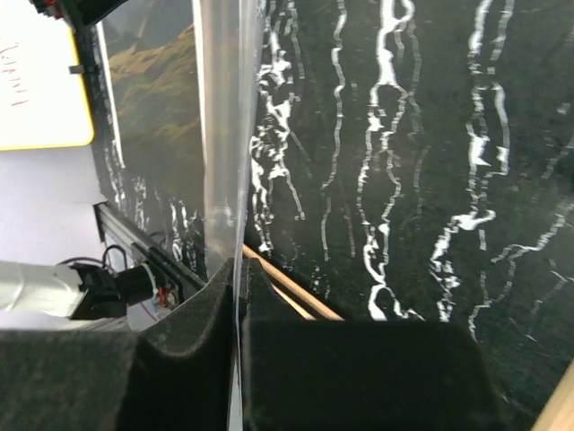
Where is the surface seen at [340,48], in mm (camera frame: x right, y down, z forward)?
(34, -108, 256)

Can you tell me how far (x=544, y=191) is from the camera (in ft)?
0.624

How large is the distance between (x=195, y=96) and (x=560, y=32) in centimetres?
31.5

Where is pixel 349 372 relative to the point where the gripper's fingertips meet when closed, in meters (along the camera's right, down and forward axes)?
(0.023, -0.007, -0.117)

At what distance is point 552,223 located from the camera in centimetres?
19.1

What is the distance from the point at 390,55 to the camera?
0.231 meters

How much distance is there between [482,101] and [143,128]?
0.448 m

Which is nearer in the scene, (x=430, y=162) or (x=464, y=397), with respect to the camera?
(x=464, y=397)

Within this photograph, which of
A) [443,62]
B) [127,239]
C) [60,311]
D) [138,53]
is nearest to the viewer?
[443,62]

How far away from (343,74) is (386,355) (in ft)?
0.822

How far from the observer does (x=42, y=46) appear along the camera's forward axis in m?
0.606

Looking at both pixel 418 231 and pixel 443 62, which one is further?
pixel 418 231

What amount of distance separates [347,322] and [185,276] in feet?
1.829

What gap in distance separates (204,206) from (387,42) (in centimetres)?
28.8

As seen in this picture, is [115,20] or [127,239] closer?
[115,20]

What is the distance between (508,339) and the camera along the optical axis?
0.725 ft

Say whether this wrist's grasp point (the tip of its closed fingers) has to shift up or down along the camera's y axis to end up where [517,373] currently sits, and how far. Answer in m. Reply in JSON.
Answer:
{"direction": "down", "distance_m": 0.069}

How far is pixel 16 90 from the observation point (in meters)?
0.629

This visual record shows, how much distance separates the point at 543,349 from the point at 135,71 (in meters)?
0.513

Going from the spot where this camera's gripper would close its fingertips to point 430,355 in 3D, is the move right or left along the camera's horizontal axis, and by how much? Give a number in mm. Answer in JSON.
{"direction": "right", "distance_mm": 30}

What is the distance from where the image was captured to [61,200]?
82.0 centimetres

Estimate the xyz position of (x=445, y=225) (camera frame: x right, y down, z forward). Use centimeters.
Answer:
(9.2, 0.6, 23.3)

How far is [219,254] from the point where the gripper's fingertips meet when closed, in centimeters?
31.8

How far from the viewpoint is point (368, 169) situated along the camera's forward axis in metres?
0.264

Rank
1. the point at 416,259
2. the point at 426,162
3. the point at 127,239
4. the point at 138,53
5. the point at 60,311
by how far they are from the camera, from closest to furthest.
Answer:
the point at 426,162, the point at 416,259, the point at 138,53, the point at 60,311, the point at 127,239

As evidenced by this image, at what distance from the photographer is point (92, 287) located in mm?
561

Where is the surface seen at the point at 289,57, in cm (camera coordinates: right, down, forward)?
(0.1, -11.8, 29.1)
